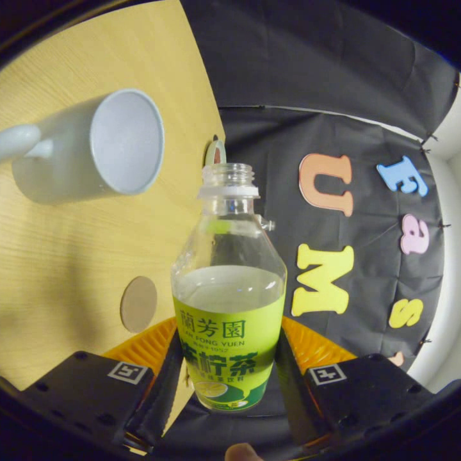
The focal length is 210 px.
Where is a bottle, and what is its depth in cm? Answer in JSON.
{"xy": [228, 274], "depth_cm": 9.0}
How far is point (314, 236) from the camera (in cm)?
80.6
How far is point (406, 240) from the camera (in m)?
0.776
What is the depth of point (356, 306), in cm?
76.7
